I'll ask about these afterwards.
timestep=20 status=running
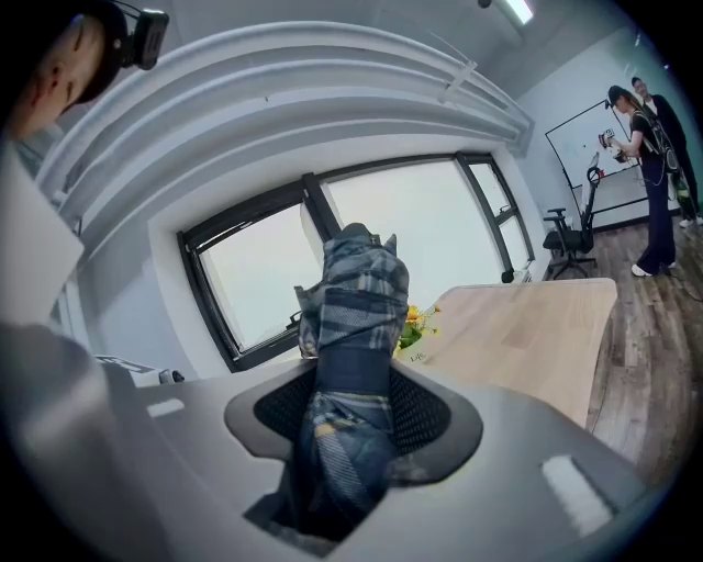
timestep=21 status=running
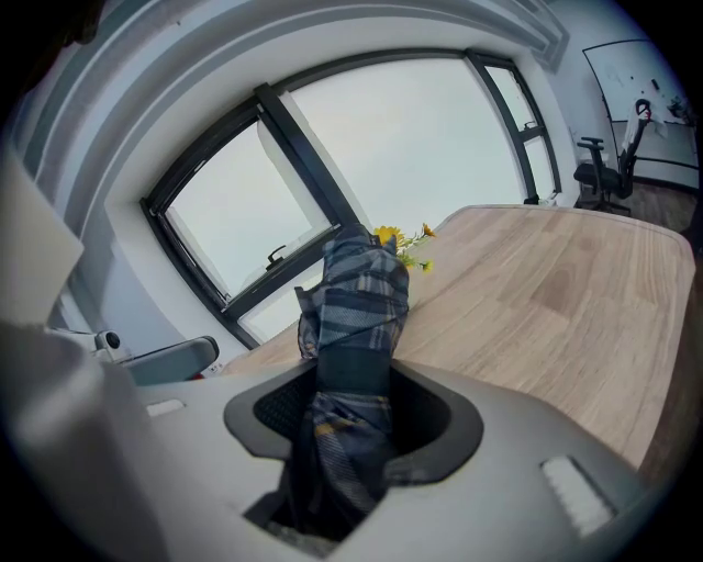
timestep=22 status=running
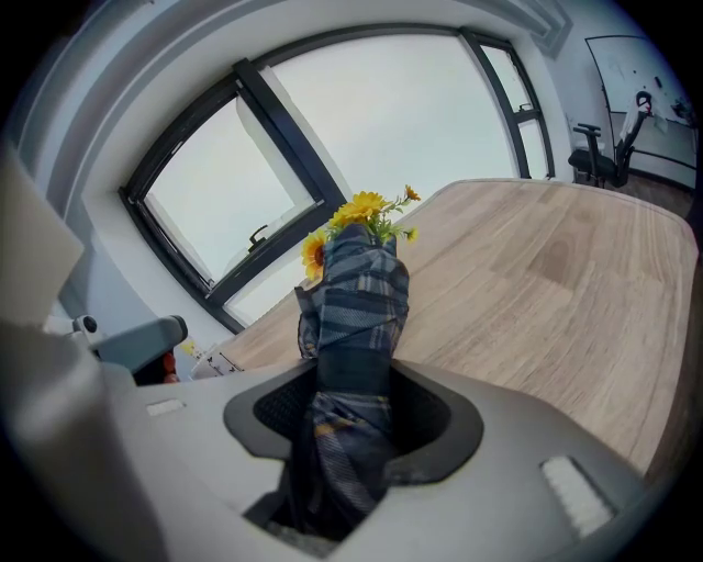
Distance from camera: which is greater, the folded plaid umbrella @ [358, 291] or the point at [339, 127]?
point at [339, 127]
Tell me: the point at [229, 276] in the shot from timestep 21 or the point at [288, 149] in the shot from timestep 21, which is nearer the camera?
point at [288, 149] in the shot from timestep 21
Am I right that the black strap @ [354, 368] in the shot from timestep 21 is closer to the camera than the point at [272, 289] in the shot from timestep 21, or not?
yes
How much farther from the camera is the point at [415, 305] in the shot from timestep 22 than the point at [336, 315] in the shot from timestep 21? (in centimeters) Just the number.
17.0
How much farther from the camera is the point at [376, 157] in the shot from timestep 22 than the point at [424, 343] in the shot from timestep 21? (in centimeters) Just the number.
50.2
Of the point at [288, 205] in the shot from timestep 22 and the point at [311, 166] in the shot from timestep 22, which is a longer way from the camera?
point at [288, 205] in the shot from timestep 22
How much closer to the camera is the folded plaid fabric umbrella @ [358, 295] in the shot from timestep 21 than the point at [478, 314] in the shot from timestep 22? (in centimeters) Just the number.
9.5
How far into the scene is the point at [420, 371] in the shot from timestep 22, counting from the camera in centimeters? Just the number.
8.3
